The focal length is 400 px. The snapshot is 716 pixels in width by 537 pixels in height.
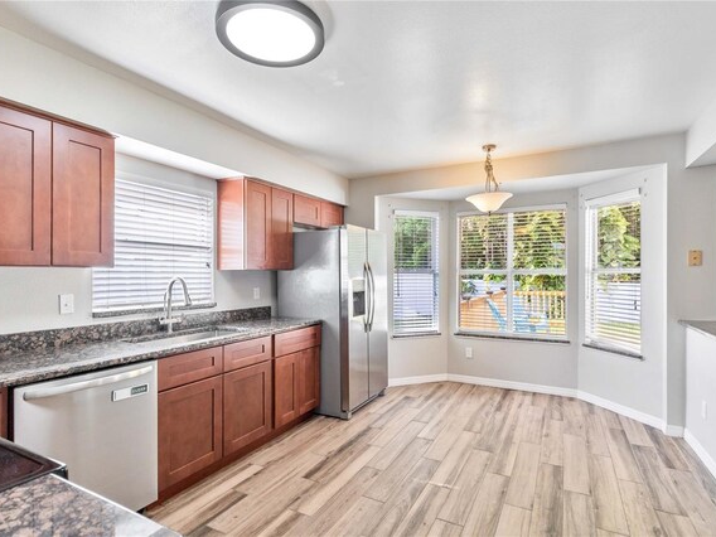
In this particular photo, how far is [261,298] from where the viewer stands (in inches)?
156

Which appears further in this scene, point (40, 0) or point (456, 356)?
point (456, 356)

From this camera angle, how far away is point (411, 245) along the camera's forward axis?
193 inches

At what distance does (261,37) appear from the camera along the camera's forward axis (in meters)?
1.87

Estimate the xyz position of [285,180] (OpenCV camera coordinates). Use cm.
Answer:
(-68, -83, 379)

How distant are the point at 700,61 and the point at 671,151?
134 cm

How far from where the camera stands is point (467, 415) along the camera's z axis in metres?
3.78

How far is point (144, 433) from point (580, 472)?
110 inches

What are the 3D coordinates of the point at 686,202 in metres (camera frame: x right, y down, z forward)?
(2.70, -0.54, 3.21)

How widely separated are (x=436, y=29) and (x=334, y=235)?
6.87 ft

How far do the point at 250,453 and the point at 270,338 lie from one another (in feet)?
2.83

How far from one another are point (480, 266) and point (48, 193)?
13.5 ft

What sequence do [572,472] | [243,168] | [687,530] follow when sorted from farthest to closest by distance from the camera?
1. [243,168]
2. [572,472]
3. [687,530]

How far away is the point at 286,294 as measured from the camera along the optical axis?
13.2 ft

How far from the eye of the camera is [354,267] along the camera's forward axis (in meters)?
3.89

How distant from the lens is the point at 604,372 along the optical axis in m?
3.95

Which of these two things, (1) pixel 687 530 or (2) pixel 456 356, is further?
(2) pixel 456 356

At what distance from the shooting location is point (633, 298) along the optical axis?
12.1 ft

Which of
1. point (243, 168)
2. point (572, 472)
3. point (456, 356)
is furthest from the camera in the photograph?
point (456, 356)

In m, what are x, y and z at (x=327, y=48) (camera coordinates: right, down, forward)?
(-0.16, -1.14, 2.08)

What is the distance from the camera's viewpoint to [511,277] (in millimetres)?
4635

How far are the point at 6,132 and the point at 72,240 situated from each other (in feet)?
1.90

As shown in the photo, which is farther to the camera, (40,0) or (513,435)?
(513,435)
